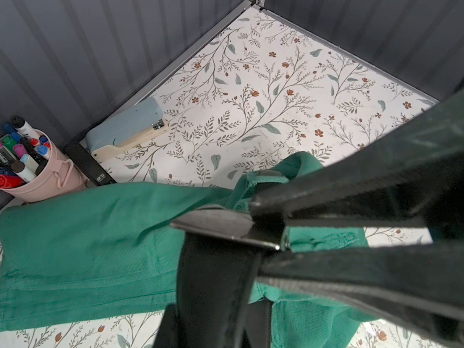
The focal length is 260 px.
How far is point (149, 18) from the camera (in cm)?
49.6
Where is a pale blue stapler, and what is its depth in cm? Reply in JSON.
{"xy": [127, 129], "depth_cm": 46.0}
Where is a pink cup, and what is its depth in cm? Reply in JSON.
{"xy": [40, 177], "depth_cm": 35.7}
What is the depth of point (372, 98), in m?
0.535
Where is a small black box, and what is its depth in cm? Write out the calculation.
Position in the image: (92, 165)
Edges: (68, 144), (106, 184)
Size in pixels = sqrt((106 - 68)^2 + (184 - 144)^2) = 55 px
Actual size: about 9.7 cm
Depth = focal length * actual size / size in pixels = 260 * 9.7 / 55 = 45.9 cm
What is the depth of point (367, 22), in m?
0.576
